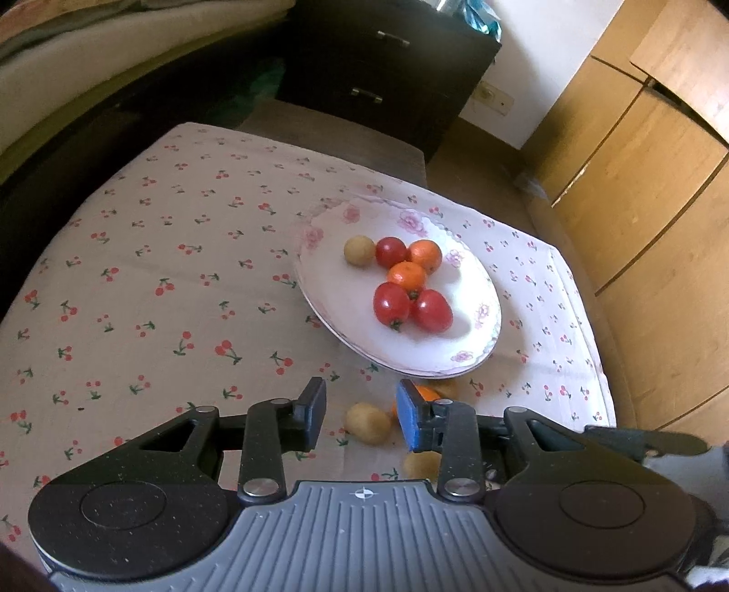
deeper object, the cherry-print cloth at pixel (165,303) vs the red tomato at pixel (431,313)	the red tomato
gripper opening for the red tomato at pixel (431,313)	3.5 centimetres
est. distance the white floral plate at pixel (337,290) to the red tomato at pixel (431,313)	7.6 centimetres
